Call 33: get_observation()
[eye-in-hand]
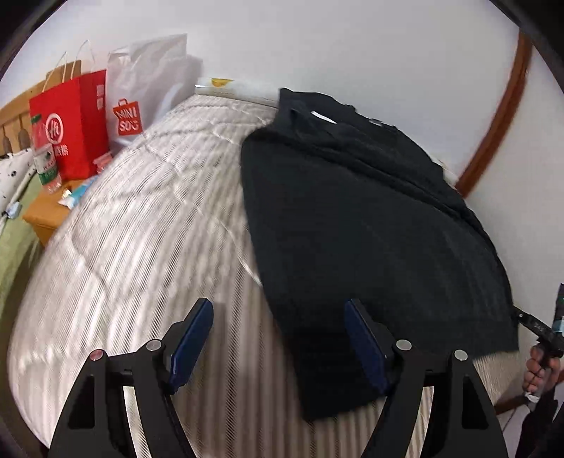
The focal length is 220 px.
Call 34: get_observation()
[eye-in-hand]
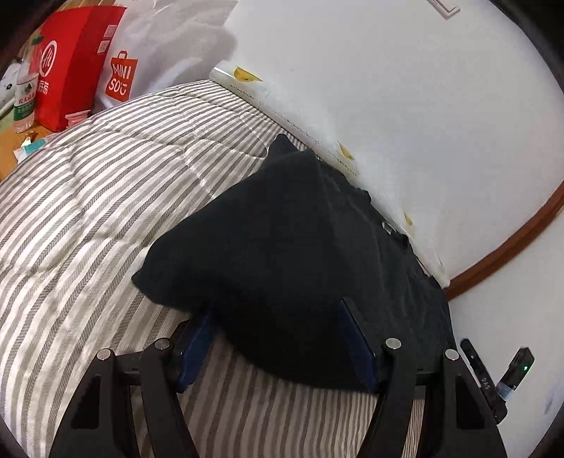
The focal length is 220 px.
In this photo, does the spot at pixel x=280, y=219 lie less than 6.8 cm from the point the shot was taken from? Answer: No
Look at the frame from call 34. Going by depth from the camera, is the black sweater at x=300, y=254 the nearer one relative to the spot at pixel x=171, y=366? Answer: No
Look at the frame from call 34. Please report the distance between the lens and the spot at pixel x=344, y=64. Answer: 29.1 cm
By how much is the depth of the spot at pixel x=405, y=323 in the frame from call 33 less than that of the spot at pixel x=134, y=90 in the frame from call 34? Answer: 10.5 cm
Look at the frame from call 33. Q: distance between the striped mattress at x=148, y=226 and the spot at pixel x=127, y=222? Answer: 2.0 cm
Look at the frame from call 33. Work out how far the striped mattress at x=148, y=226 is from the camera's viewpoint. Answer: 14.2 cm
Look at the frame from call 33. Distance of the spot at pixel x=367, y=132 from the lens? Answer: 44.9 cm
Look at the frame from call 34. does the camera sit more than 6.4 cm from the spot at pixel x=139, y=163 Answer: Yes
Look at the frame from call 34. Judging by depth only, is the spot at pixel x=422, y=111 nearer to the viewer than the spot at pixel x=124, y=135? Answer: No
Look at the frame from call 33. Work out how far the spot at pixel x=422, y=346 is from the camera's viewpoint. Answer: 13.0 cm
